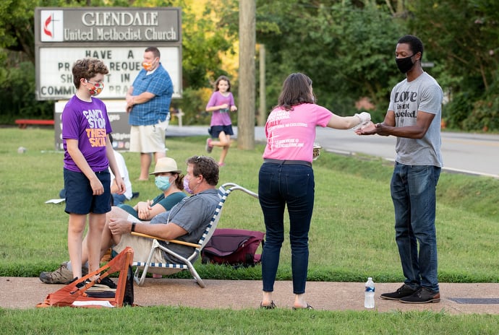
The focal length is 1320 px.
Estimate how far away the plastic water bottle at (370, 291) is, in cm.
1018.2
